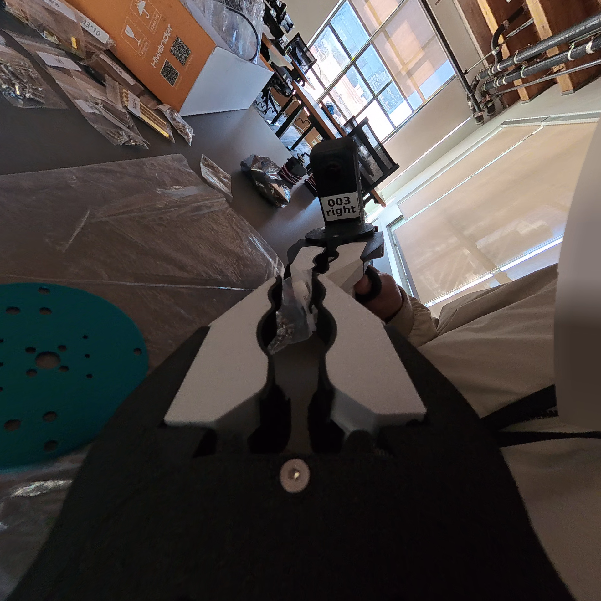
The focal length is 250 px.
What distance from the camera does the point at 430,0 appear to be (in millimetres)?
4008

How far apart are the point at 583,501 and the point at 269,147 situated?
2.032 feet

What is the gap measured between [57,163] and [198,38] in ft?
0.678

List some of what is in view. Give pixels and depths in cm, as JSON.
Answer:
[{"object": "teal round plate", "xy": [55, 367], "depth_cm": 11.1}, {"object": "dark table", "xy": [58, 143], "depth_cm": 16.9}]

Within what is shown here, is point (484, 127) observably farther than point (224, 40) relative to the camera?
Yes

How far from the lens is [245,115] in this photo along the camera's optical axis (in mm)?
517

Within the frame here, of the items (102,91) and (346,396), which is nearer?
(346,396)

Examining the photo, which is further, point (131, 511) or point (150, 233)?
point (150, 233)

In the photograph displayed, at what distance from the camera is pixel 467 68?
438.6 cm

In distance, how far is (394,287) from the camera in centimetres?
29.8

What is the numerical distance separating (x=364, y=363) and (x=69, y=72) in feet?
1.034

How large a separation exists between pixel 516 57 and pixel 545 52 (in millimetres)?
289

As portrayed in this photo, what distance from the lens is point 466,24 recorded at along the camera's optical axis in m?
3.930

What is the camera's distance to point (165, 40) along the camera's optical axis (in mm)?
257

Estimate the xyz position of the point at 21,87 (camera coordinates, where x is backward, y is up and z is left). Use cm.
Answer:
(-16.6, 14.0, 18.3)

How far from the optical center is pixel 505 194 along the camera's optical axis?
299.1cm

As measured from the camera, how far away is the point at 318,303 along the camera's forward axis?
0.131m

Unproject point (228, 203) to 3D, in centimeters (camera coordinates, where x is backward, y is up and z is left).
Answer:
(-29.3, 11.3, 8.3)
